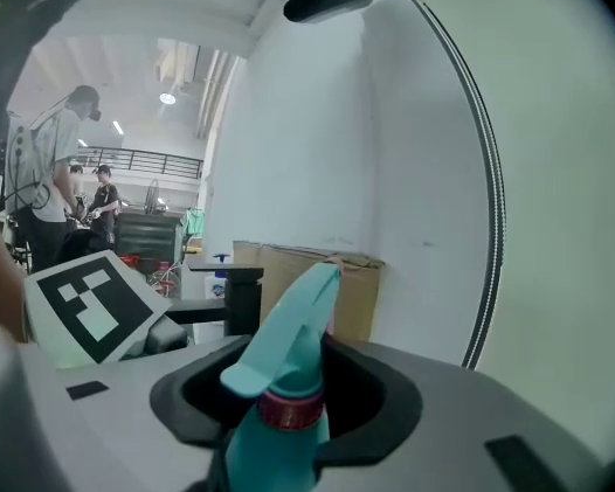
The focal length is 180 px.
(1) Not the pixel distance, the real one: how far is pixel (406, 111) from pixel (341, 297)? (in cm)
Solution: Straight line: 22.0 cm.
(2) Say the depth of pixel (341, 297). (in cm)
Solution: It's 19.9 cm away.
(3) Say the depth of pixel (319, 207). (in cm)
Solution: Somewhere near 30.4 cm.
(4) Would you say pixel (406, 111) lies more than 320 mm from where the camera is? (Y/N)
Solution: N
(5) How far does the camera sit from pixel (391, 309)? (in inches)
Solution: Close to 6.4 in.
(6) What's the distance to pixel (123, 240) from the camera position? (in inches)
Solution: The camera is 36.9 in from pixel (123, 240).
